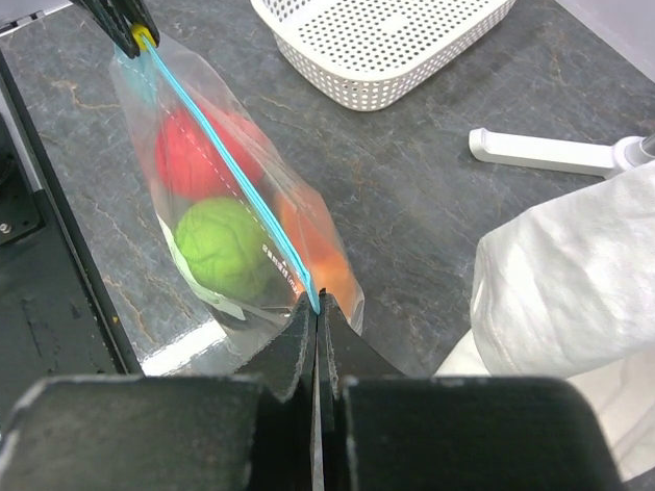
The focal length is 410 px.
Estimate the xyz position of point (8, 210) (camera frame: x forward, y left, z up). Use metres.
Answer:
(0.454, 0.362, 0.040)

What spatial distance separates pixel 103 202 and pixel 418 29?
462mm

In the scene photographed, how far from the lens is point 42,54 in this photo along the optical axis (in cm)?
55.3

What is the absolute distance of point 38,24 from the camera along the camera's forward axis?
1.883 ft

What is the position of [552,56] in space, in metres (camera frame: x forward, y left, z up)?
(0.539, -0.299, 0.252)

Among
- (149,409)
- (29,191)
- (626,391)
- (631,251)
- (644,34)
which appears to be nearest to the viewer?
(149,409)

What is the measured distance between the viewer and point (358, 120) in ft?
1.66

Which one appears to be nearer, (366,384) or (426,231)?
(366,384)

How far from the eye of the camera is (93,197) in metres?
0.47

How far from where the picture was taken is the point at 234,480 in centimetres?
3.0

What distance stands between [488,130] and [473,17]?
12.8cm

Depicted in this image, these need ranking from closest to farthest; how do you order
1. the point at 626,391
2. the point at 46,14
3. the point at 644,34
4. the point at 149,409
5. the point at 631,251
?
the point at 149,409 < the point at 631,251 < the point at 626,391 < the point at 644,34 < the point at 46,14

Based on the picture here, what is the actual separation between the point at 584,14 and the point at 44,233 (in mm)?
752

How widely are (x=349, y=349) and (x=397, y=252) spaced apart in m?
0.35

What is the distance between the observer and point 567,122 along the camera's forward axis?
0.50m

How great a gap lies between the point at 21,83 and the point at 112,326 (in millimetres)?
372

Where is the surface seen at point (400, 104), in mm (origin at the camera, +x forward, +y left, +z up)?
(512, -92, 178)

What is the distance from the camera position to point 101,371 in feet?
1.30

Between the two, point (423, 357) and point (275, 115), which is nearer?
point (423, 357)

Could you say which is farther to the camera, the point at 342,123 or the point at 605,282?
the point at 342,123

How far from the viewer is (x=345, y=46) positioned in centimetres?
54.6

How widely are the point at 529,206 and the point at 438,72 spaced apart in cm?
21.3

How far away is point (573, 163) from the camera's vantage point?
1.498ft
